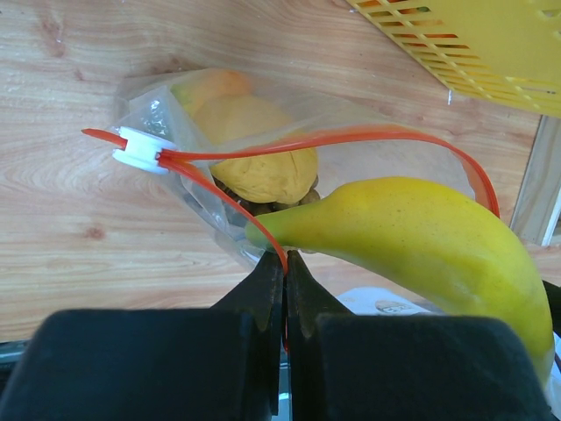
**Looking at this photo, what's the depth of point x=275, y=322?**
Roughly 8.2 cm.

**Looking at this photo, what's the depth of point x=543, y=217?**
Roughly 47.4 cm.

**Looking at this photo, what's the depth of point x=290, y=231?**
Roughly 12.2 cm.

**Looking at this photo, what's the depth of point x=111, y=315?**
Roughly 3.5 cm.

**Looking at this photo, what's the depth of point x=104, y=153?**
Roughly 30.6 cm.

**Looking at this photo, what's the depth of point x=4, y=106?**
Roughly 27.1 cm.

**What's the camera depth reading for point x=257, y=310?**
8.2 cm.

